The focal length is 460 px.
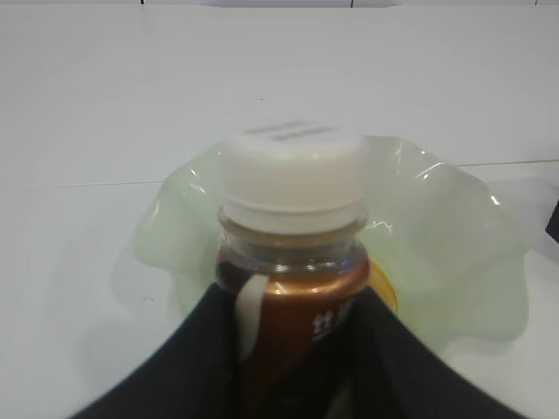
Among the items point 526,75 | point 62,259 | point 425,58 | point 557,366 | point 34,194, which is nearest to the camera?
point 557,366

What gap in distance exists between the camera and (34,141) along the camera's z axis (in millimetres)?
438

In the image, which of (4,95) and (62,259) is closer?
(62,259)

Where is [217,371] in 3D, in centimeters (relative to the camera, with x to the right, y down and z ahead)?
(-1.1, 2.8, 8.1)

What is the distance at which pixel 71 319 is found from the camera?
0.274m

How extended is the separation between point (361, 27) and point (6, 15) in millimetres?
600

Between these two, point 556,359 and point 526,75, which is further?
point 526,75

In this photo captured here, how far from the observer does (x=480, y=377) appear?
9.89 inches

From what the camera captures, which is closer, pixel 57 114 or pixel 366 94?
pixel 57 114

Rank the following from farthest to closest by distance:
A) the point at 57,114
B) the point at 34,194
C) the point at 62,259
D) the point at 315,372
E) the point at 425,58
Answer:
the point at 425,58
the point at 57,114
the point at 34,194
the point at 62,259
the point at 315,372

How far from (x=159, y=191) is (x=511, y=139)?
36.5 cm

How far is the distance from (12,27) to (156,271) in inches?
24.63

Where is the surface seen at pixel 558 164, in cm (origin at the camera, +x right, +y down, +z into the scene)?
(26.2, -4.3, 43.1)

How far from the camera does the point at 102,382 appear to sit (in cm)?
24.3

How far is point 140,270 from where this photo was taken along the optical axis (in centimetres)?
30.6

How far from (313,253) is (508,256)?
0.196 m

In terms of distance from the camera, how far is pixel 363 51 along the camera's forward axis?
0.678 metres

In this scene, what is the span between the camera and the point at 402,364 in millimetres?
81

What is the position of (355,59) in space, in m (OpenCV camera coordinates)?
(0.108, -0.215, 0.651)

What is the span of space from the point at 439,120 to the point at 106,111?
0.360 meters

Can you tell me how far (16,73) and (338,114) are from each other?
15.76 inches

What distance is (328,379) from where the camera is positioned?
10.2cm

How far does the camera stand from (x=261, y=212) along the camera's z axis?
0.308 ft
